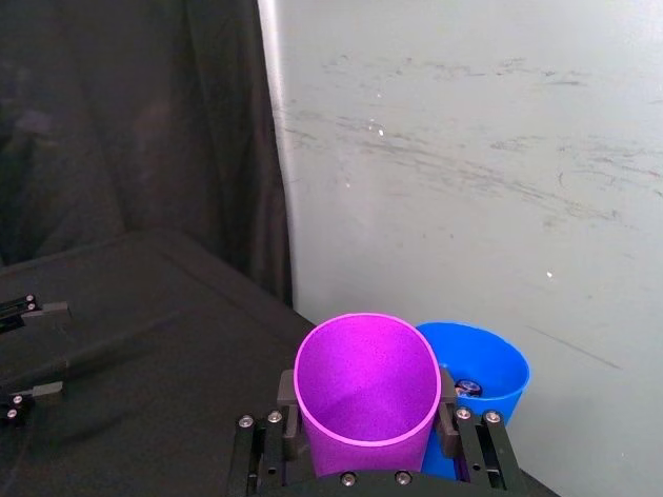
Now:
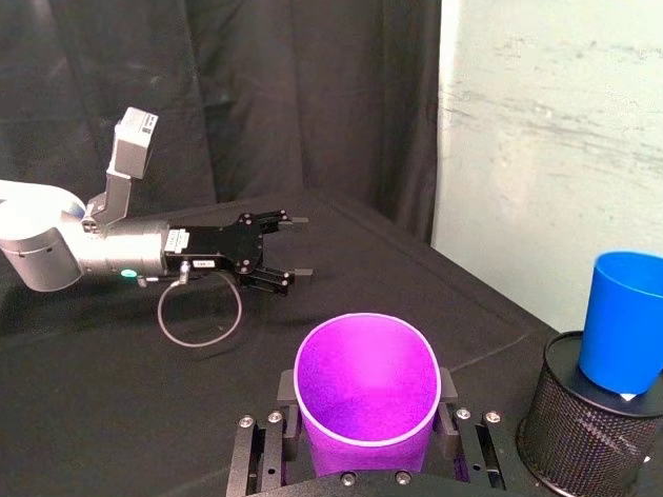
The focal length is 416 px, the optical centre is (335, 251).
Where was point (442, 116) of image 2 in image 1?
[283, 137]
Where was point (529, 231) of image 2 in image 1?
[381, 253]
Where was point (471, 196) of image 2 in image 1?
[323, 220]
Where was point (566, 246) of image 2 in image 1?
[416, 267]
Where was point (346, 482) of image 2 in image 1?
on the gripper
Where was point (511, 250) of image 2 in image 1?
[368, 273]
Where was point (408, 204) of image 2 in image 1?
[260, 234]
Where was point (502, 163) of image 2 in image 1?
[346, 185]
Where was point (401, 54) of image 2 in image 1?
[223, 72]
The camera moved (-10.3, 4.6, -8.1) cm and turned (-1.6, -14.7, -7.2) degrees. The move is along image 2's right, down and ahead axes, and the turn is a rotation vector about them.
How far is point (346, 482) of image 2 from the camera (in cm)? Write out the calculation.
In image 1: it moves with the camera, so can't triangulate
Depth by eye ≈ 11.0 cm
